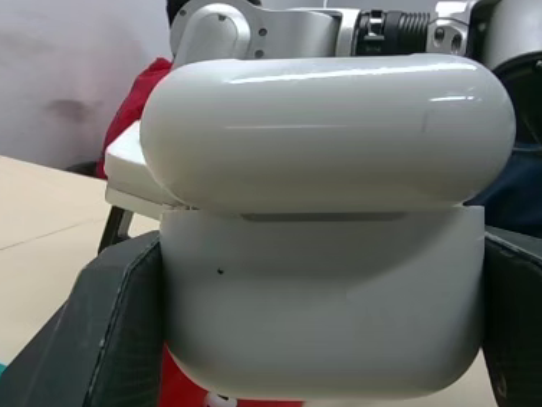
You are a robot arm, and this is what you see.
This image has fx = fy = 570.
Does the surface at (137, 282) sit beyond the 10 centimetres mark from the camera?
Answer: No.
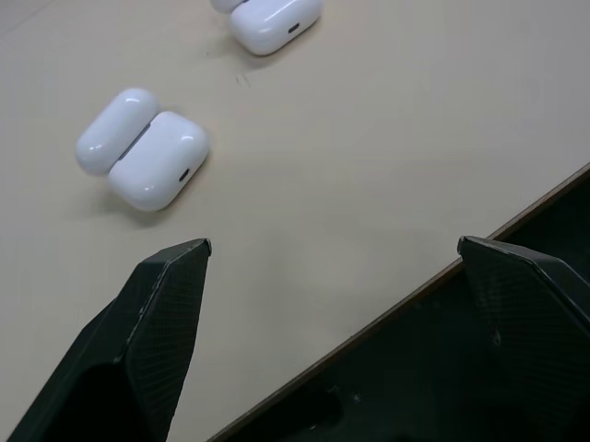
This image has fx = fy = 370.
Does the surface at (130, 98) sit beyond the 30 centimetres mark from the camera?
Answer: No.
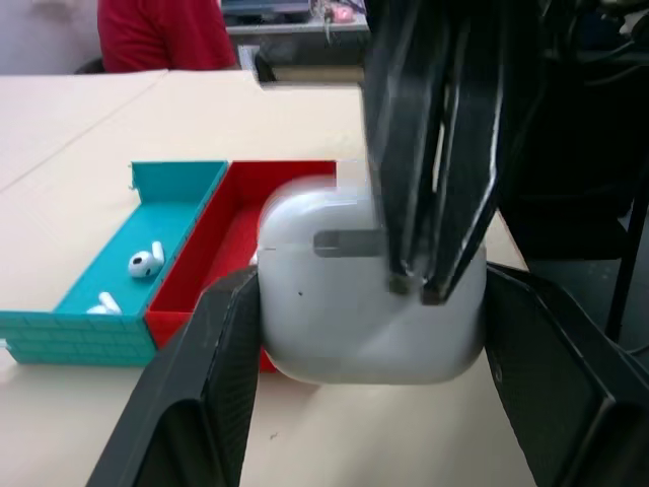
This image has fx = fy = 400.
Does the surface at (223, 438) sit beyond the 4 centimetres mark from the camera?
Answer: Yes.
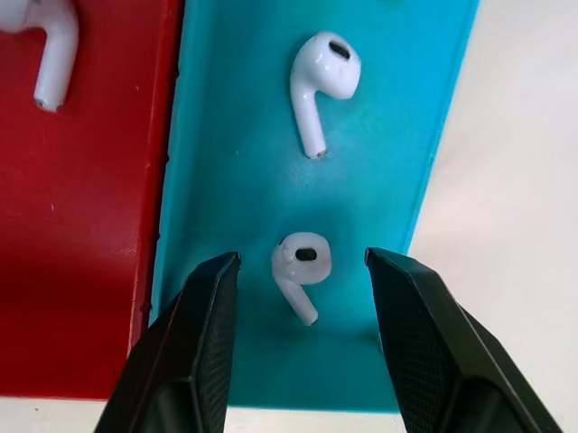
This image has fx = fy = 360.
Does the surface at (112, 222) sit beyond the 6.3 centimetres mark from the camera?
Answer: Yes.
